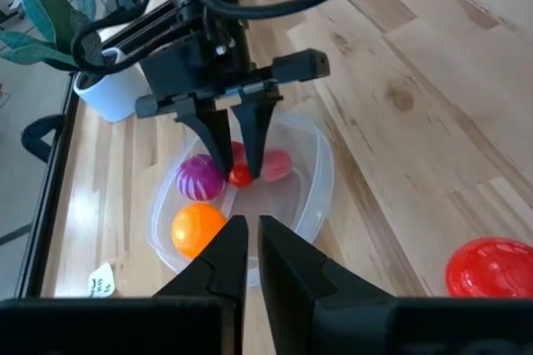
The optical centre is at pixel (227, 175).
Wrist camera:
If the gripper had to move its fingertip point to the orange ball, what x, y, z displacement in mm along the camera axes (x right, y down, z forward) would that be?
(-36, 23, 189)
